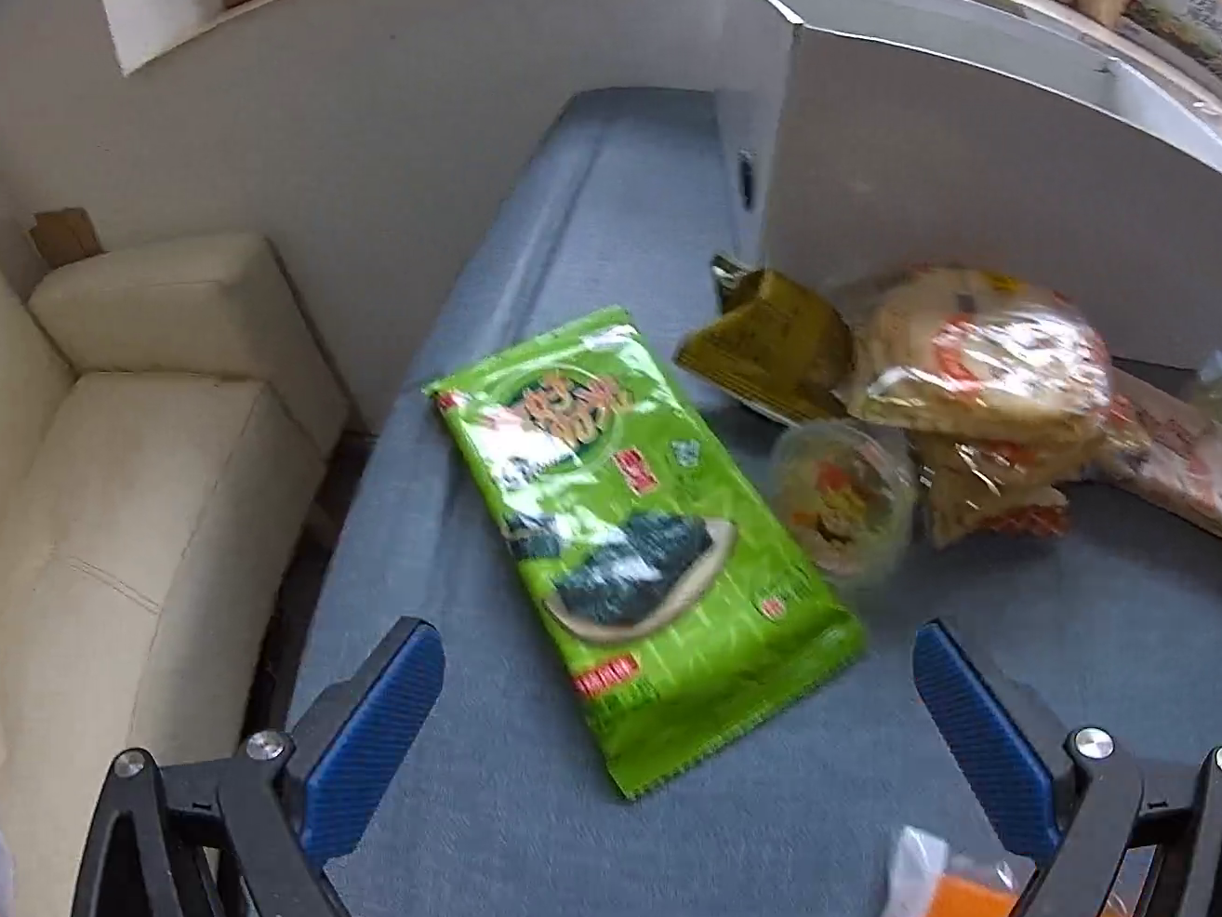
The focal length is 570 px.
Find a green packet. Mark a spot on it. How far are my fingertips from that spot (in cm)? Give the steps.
Where the fingertips would meet: pixel (682, 605), depth ≈ 13.1 cm
Green packet: pixel (680, 603), depth ≈ 14.4 cm
Forward = object depth - fingertip depth = 14.4 - 13.1 = 1.3 cm
Right of the fingertips ≈ -0.1 cm
Down from the fingertips ≈ 0.3 cm
Straight-line distance = √(forward² + right² + down²) = √(1.3² + (-0.1)² + 0.3²) = 1.3 cm
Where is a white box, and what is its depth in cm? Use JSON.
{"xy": [907, 125], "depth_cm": 14.5}
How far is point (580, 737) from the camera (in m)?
0.14
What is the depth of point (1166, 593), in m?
0.16
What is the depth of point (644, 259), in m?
0.24
